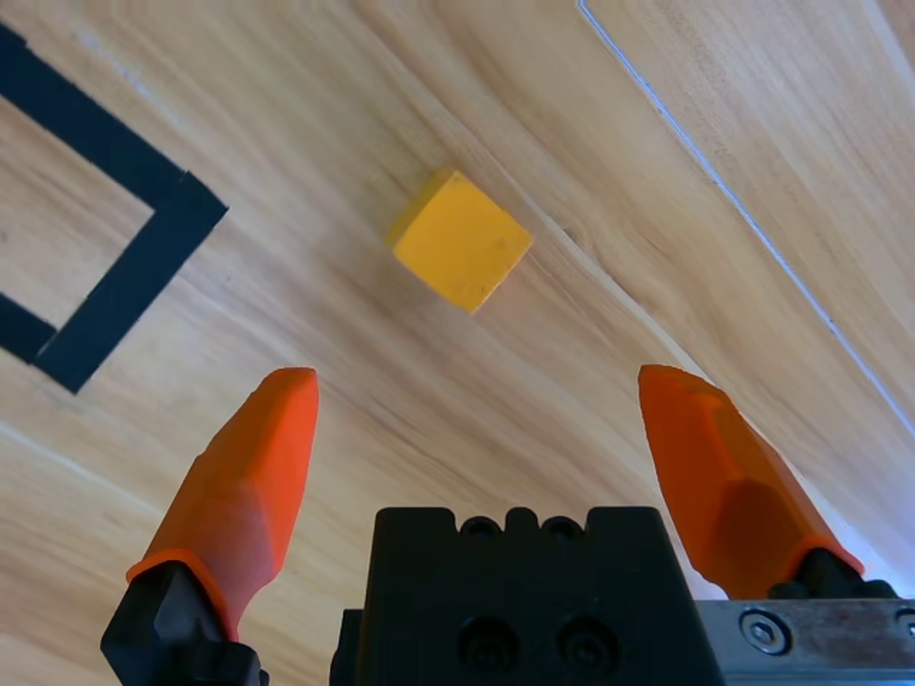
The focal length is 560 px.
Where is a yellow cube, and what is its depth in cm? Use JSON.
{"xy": [461, 240], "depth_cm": 20.5}
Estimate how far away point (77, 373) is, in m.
0.229
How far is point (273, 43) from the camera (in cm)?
20.8
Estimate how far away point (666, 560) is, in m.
0.073
